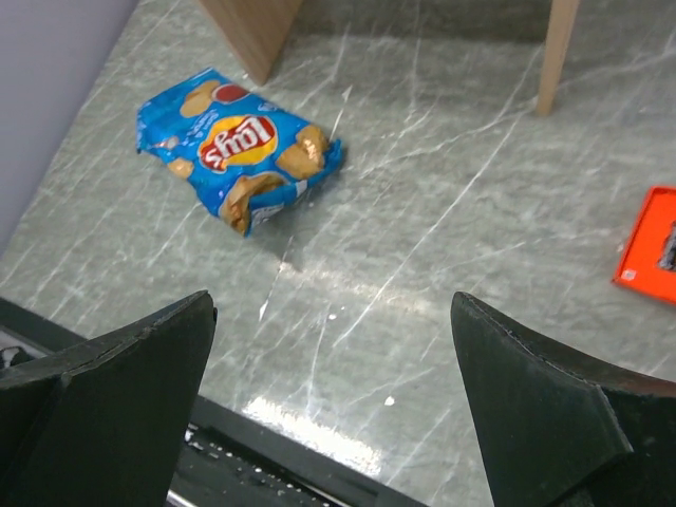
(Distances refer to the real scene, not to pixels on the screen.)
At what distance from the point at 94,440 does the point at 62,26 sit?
34.49 inches

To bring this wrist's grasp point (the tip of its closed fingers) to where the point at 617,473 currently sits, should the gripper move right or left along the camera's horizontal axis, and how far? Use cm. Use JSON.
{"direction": "right", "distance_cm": 4.6}

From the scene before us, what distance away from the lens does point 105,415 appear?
0.276 feet

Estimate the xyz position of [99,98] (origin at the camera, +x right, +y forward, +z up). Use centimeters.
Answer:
(-43.2, 72.1, 26.8)

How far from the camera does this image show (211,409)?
0.471 metres

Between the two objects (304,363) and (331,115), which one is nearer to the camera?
(304,363)

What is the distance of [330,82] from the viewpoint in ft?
1.853

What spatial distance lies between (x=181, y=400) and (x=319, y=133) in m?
0.415

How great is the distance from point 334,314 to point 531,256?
8.38 inches

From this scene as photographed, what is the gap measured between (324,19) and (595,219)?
46.2 centimetres

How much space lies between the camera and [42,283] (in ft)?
2.038

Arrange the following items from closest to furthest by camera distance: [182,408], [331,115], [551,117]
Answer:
[182,408], [551,117], [331,115]

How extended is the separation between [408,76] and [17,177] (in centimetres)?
66.2

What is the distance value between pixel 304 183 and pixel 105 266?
1.093 feet

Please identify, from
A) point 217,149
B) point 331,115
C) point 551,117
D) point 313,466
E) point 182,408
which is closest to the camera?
point 182,408

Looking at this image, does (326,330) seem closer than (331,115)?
Yes

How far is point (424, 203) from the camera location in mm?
465

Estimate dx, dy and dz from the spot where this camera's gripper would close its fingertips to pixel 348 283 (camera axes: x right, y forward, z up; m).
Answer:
(0.007, 0.315, -0.017)

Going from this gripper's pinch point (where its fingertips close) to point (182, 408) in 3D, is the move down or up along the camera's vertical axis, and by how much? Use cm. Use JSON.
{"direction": "down", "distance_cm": 2.8}

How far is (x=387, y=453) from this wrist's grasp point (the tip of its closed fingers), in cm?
30.7

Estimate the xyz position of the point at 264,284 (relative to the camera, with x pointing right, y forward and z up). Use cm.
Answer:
(-9.8, 49.8, -4.0)

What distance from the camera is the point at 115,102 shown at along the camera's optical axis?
70.3 cm

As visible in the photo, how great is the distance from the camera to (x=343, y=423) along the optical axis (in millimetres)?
418

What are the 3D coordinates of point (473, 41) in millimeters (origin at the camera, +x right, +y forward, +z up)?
(159, 513, 261)

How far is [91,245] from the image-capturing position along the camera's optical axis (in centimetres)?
61.3

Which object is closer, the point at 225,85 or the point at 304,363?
the point at 304,363

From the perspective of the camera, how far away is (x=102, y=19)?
765 mm
